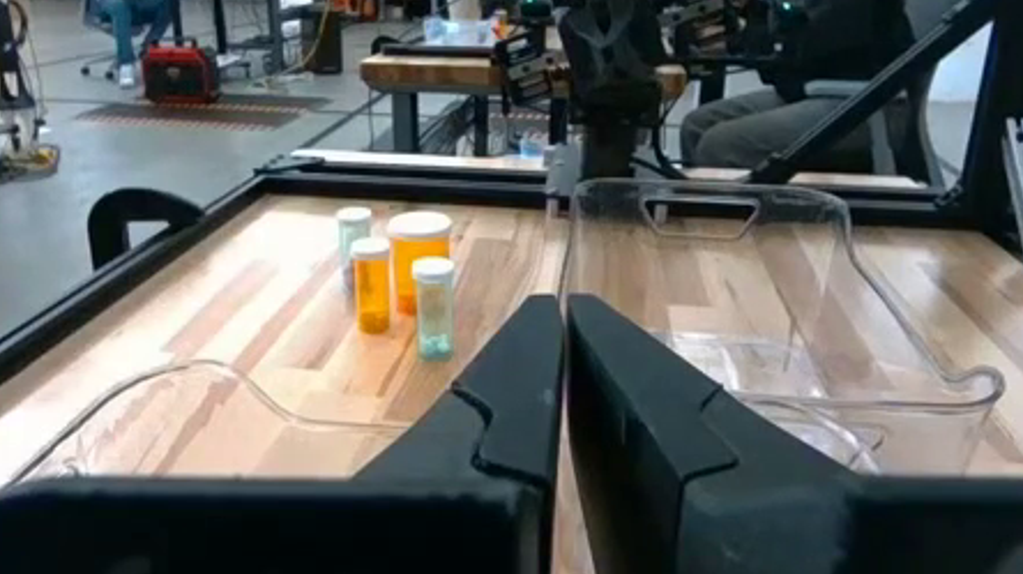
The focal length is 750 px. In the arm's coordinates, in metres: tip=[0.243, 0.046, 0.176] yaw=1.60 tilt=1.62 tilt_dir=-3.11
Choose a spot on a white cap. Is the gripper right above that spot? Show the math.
White cap: pixel (425, 222)
Where the gripper would land: below the image
Offset right in the image ≈ -0.067 m
Offset up in the image ≈ 0.396 m
Image right, in the arm's axes = (cos(yaw), sin(yaw)) = (cos(1.60), sin(1.60)) = (-0.029, 1.000)
Image up, in the arm's axes = (-sin(yaw), cos(yaw)) = (-1.000, -0.029)
Move = offset right × image right + offset up × image up = -0.067 × (-0.029, 1.000) + 0.396 × (-1.000, -0.029) = (-0.394, -0.078) m
New position = tip + move = (0.243, 0.046) + (-0.394, -0.078) = (-0.151, -0.032) m
Length of the move = √((-0.394)² + (-0.078)²) = 0.402 m
Lined up (within 0.02 m)? 0.402 ≥ 0.02, so no
